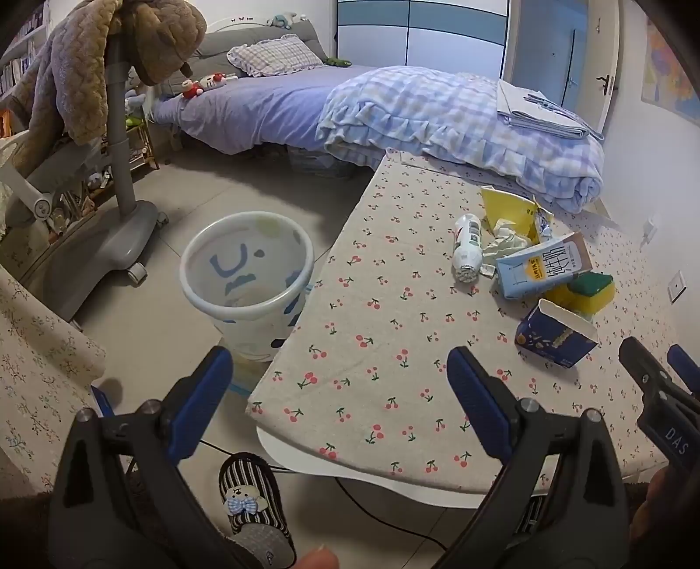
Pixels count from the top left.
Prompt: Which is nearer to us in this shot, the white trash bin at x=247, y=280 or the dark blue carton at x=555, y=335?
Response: the dark blue carton

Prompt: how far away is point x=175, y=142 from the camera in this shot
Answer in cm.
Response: about 140.6 centimeters

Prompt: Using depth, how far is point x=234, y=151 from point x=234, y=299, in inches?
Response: about 33.7 inches

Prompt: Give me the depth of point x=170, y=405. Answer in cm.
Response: about 6.3 centimeters

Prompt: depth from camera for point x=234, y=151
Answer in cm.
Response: about 104.1 centimeters

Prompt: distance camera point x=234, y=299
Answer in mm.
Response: about 487 millimeters

